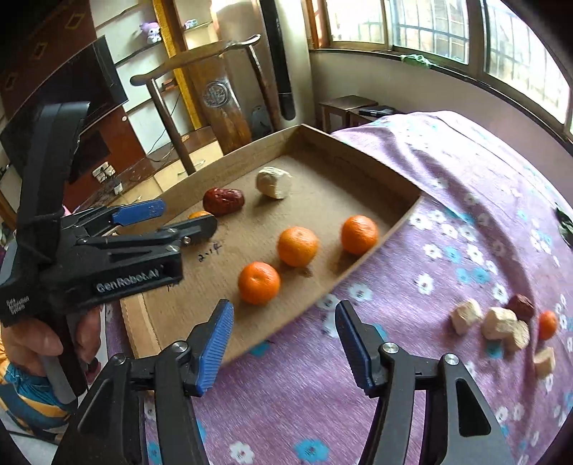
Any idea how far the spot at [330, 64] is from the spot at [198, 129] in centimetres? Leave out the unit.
125.4

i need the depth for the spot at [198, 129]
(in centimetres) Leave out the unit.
164.0

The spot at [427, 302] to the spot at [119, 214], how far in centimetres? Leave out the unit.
28.8

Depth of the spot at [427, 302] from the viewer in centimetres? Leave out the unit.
16.2

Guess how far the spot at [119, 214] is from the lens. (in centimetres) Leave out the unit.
15.6

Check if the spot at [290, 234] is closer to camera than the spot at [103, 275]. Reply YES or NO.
NO.

